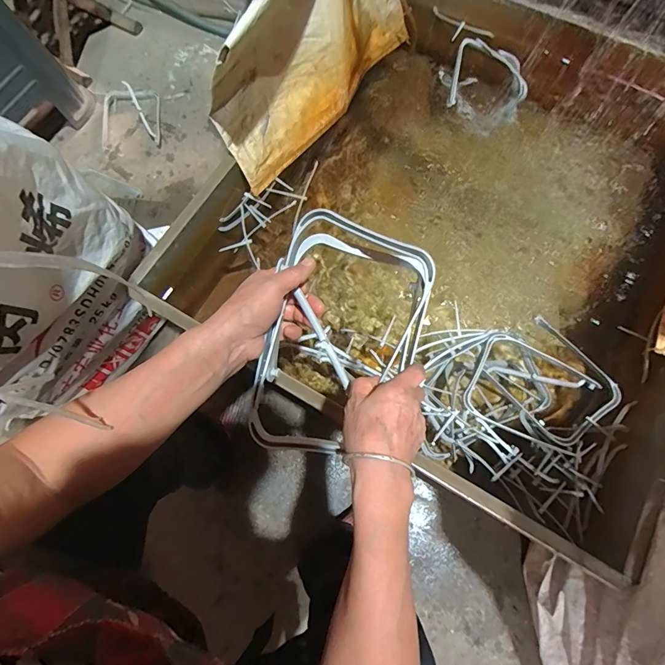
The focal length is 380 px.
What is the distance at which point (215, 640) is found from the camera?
28.00 inches

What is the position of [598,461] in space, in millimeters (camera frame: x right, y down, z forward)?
(425, 207, 608)

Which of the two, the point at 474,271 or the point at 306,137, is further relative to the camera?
the point at 306,137

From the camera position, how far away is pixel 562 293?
0.693 meters

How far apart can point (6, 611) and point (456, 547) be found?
0.733 meters

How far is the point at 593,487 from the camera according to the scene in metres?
0.597

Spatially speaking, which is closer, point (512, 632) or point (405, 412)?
point (405, 412)

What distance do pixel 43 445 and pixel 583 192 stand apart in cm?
91.3

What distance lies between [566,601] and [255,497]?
561mm

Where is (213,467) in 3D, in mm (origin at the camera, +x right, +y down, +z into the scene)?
(-197, 223, 630)

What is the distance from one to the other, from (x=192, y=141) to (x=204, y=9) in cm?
43.4

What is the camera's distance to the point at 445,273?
2.302 ft

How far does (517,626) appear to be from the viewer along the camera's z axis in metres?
0.711

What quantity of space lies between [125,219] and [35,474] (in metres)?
0.415

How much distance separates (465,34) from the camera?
2.857 feet

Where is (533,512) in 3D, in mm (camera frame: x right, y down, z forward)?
(307, 276, 582)

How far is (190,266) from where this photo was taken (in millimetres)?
728

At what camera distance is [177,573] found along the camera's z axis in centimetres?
74.4

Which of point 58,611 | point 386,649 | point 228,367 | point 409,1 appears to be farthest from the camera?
point 409,1

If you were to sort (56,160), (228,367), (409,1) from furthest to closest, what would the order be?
(409,1), (56,160), (228,367)

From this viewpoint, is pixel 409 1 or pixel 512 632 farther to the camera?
pixel 409 1

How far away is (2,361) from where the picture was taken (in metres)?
0.434

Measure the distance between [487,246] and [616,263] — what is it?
0.239 meters
